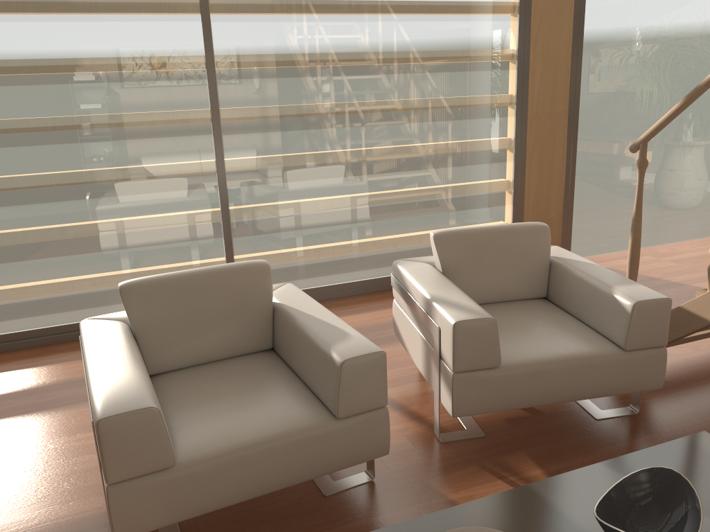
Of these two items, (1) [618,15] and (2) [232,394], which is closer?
(2) [232,394]

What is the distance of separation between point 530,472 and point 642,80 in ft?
12.0

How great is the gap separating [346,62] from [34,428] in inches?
106

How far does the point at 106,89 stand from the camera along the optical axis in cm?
345

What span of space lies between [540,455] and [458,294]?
2.28 ft

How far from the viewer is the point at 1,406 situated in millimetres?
2926

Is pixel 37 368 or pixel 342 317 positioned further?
pixel 342 317

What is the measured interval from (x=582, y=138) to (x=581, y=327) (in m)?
2.57

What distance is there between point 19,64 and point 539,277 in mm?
2907

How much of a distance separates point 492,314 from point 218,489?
144cm

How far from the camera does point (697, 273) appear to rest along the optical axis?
447 centimetres

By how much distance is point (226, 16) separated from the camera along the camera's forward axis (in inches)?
140

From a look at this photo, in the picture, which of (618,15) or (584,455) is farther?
(618,15)

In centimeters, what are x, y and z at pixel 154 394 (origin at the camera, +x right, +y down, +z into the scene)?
(-58, 37, 179)

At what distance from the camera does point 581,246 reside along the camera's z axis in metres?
4.94

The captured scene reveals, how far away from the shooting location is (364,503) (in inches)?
84.2

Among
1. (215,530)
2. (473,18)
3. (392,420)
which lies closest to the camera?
(215,530)

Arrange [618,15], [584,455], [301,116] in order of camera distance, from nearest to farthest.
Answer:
[584,455]
[301,116]
[618,15]

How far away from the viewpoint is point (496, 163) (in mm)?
4445

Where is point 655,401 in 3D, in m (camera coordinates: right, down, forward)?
(1.34, 0.60, 2.73)

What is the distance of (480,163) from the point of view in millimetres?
4397

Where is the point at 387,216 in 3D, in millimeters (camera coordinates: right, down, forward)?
(222, -342, 4238)

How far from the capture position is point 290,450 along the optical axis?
75.0 inches
